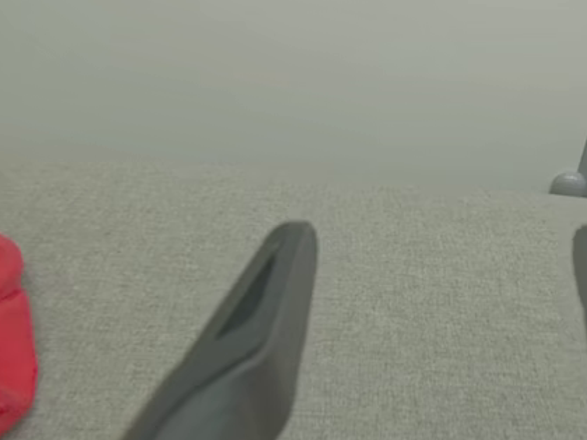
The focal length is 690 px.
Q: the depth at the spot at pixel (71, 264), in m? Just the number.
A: 0.348
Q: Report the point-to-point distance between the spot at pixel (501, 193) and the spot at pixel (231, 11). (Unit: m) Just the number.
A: 0.358
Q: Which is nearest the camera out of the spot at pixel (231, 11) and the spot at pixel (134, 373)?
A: spot at pixel (134, 373)
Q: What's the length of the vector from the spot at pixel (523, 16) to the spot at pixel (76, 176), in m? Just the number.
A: 0.429
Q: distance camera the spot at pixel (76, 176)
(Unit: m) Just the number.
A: 0.431
